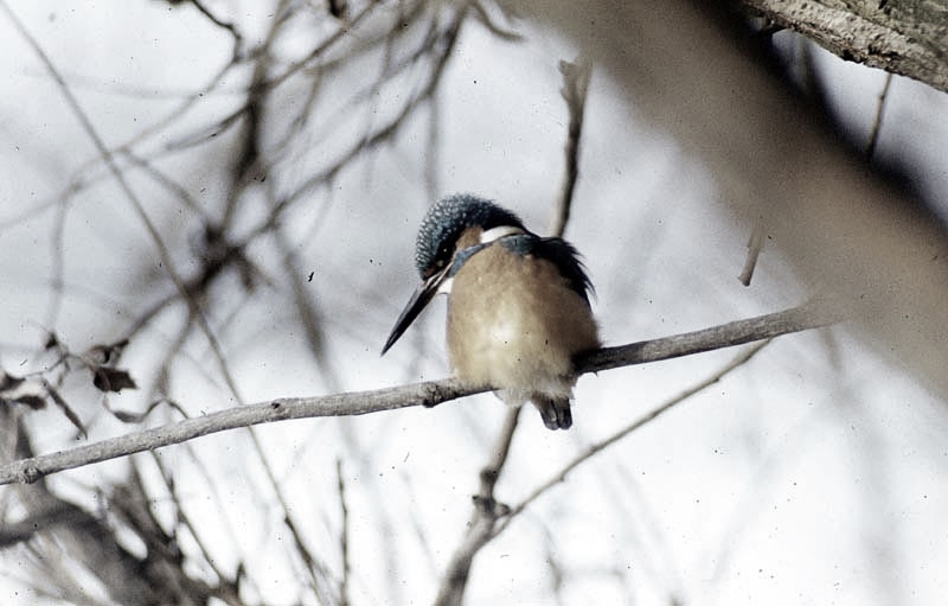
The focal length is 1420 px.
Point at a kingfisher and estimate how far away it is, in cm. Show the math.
Location: (505, 303)
Opposite edges: (439, 203), (571, 423)
Size in the image = √((571 − 439)² + (423 − 203)²) = 257 px
Physical size ≈ 10.5 cm
Depth = focal length × physical size / size in the image = 1420 × 10.5 / 257 = 58.0 cm
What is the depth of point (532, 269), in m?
0.583
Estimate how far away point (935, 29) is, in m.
0.405
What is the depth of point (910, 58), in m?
0.410
